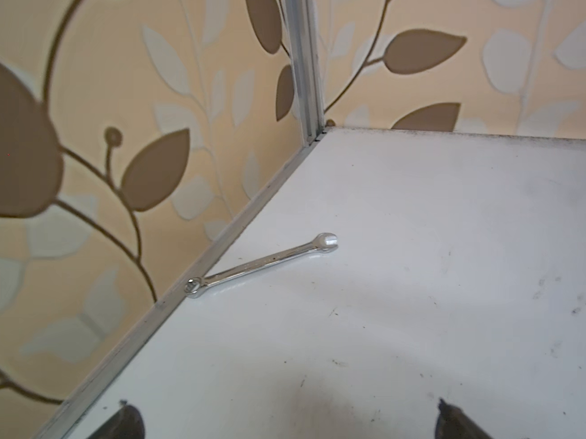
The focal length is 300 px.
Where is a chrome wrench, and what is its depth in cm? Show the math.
Position in the image: (261, 265)
Edges: (184, 288), (337, 238)
Apparent size = √((337 − 184)² + (288 − 238)²) = 161 px
Real size ≈ 16.9 cm
Distance from the camera = focal length × real size / apparent size = 300 × 16.9 / 161 = 31.5 cm
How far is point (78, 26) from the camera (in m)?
0.233
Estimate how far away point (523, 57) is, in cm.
38.5
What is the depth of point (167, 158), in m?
0.320
